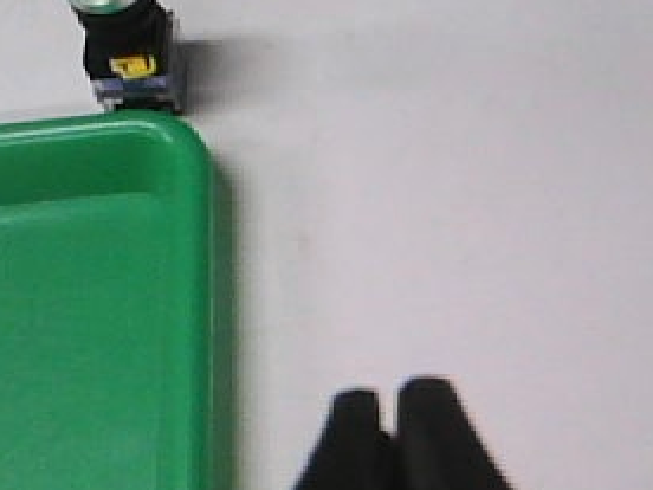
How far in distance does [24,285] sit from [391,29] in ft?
0.553

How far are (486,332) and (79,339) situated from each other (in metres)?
0.136

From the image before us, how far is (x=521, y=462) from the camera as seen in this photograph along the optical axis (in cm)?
36.5

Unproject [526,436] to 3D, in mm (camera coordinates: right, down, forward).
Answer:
(63, 60, 368)

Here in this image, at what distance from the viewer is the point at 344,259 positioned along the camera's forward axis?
0.406 metres

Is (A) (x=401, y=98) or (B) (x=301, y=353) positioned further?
(A) (x=401, y=98)

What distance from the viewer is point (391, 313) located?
39.4 cm

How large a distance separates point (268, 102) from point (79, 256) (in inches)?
3.57

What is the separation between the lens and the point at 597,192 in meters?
0.409

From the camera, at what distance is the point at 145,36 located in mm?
410

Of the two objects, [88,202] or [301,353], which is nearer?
[301,353]

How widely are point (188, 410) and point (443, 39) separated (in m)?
0.182

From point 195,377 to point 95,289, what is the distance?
0.065 m

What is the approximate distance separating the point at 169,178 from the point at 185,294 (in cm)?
5.2

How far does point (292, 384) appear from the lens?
384 millimetres

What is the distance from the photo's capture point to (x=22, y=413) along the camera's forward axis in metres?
0.388

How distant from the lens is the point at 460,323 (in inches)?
15.34

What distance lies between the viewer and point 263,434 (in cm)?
37.6

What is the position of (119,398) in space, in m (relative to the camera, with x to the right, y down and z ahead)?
(-0.067, 0.049, 0.387)

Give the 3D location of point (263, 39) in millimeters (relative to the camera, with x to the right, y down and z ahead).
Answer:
(-25, -81, 458)
